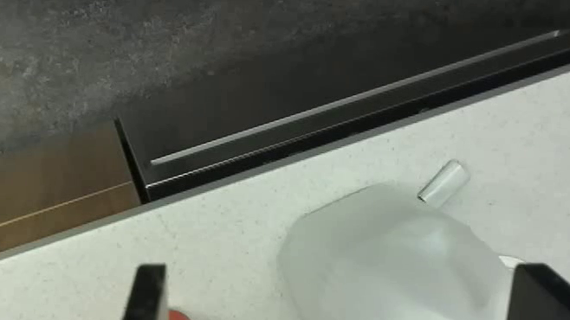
[request] How far is the spot at (450, 22) from where the picture was taken in centimetres?
[reply] Approximately 165.7cm.
[request] Need depth of the spot at (464, 69) from the camera. Report lengths in centimetres.
[reply] Approximately 82.0cm.
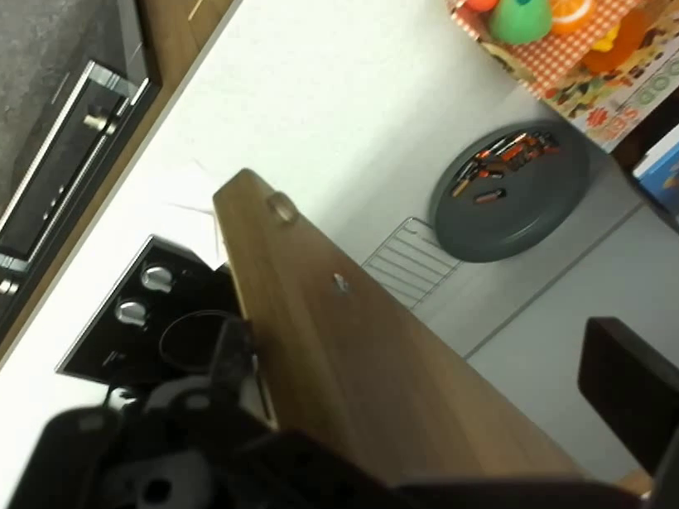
[request] How far is the spot at (459, 184) from where the picture was taken in centimetres?
[reply] Approximately 92.4cm.
[request] Need depth of the spot at (641, 137) from the camera. Report lengths in centimetres.
[reply] Approximately 75.3cm.
